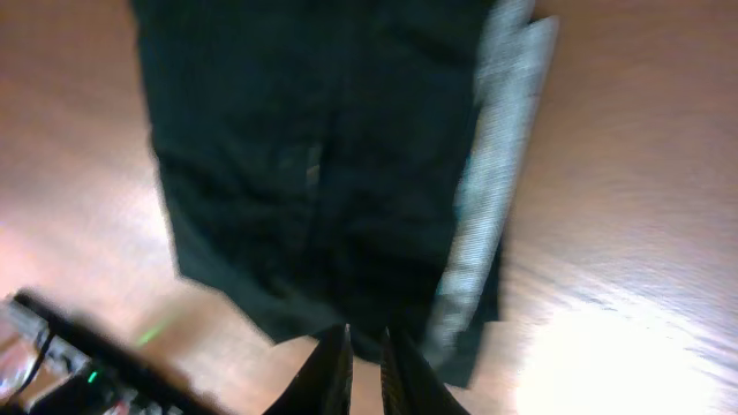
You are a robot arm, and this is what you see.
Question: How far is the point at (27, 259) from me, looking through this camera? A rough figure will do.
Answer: ~0.50 m

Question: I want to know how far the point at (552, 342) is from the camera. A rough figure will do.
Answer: ~0.25 m

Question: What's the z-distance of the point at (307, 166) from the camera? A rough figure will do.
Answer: ~0.27 m

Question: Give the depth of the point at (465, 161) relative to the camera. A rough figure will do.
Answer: ~0.23 m

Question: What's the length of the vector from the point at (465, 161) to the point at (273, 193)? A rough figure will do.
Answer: ~0.14 m

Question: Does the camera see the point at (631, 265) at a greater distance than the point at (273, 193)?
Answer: nope

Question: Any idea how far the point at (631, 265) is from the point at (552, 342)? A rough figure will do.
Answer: ~0.07 m

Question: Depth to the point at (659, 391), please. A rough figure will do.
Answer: ~0.23 m

